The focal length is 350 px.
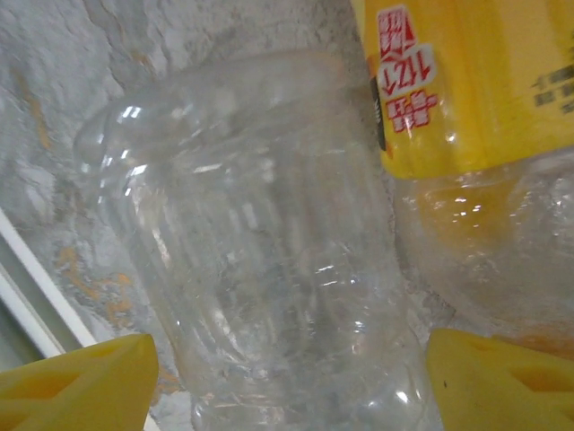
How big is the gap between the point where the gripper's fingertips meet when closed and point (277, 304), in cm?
3.9

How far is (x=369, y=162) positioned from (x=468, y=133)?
55 millimetres

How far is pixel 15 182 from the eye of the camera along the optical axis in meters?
0.124

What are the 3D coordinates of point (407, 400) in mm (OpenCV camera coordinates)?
(47, 73, 138)

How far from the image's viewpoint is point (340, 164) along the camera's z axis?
0.405 feet

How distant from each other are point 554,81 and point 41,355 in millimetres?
179

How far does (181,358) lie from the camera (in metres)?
0.135

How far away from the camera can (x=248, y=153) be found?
0.403 feet

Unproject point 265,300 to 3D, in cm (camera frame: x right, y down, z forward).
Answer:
(-0.9, 3.2, 13.1)

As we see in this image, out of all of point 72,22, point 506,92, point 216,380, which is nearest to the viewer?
point 506,92

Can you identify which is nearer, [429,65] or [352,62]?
[429,65]

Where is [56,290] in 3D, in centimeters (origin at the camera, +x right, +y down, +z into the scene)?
(-8.7, 2.8, 13.1)

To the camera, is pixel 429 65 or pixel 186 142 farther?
pixel 186 142

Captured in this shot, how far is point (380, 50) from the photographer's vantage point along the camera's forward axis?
81mm

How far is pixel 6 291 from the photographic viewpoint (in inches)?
5.12

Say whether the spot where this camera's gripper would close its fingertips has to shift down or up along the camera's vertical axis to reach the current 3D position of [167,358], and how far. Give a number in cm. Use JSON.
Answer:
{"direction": "down", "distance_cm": 2.0}

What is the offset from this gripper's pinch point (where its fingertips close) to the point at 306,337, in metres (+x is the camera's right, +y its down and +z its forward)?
(0.006, 0.011, 0.040)

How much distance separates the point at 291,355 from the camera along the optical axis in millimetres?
135

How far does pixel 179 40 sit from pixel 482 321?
0.491ft

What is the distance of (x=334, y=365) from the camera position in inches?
5.34

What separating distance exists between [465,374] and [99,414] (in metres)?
0.076

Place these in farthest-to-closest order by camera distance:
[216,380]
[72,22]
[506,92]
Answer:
1. [216,380]
2. [72,22]
3. [506,92]

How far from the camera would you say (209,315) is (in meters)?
0.132

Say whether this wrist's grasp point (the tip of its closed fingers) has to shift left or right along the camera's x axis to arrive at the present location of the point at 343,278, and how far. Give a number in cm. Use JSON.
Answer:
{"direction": "right", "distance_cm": 1.9}

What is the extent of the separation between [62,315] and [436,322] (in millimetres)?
143

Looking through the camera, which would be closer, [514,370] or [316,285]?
[514,370]

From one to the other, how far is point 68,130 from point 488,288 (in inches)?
6.37
